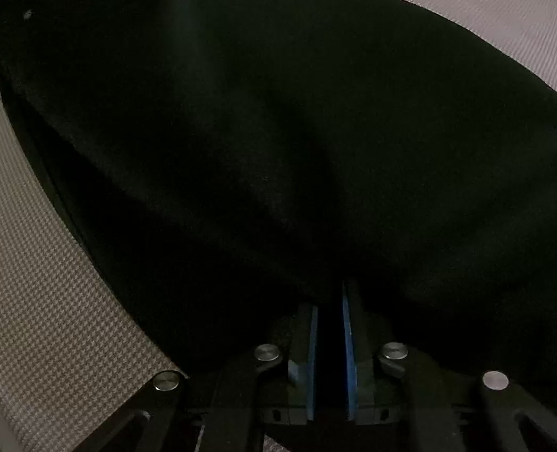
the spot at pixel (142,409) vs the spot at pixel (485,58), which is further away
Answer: spot at pixel (485,58)
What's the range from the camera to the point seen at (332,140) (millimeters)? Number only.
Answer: 141
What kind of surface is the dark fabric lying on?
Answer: It is lying on a greyish surface with a fine woven-looking texture.
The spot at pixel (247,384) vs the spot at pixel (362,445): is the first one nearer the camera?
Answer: yes
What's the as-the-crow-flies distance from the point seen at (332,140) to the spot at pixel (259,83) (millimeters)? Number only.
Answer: 51
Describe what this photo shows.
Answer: A large piece of very dark, nearly black fabric fills most of the view, with soft folds running across it. A dark gripper reaches in from the bottom edge, with its fingers at the fabric. A lighter textured surface shows around the fabric.
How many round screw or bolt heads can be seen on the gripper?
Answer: Four
